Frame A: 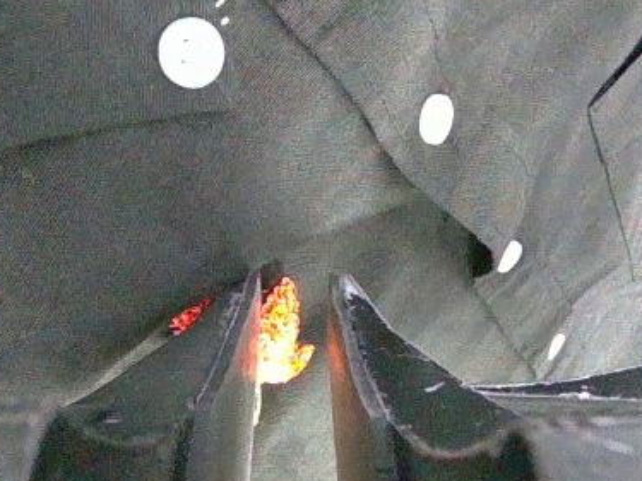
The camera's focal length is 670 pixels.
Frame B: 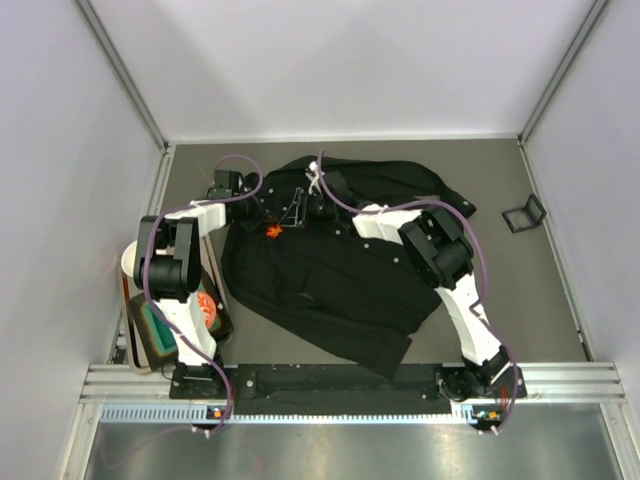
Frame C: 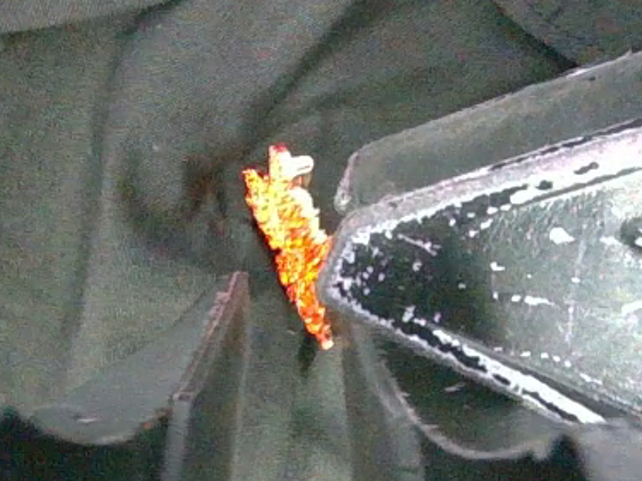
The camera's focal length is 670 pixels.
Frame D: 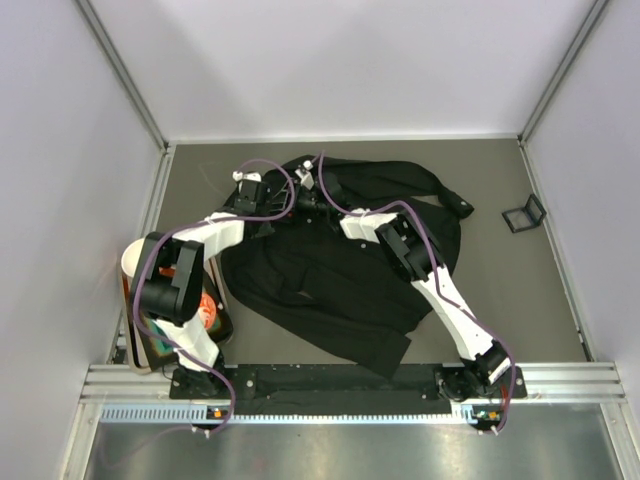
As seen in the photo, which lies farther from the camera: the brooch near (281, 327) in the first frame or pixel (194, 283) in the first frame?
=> brooch near (281, 327) in the first frame
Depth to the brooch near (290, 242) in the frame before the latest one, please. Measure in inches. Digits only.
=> 6.0
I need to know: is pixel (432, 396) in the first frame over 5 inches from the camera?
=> No.
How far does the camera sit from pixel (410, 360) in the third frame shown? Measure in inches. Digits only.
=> 3.8
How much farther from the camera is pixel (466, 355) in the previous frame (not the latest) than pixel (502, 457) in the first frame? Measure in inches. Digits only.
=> 1.9
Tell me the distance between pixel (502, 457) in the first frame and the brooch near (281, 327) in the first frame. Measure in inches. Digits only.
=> 5.2
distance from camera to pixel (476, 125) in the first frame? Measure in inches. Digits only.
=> 7.0
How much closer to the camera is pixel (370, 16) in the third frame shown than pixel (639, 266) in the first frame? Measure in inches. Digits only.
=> 6.4
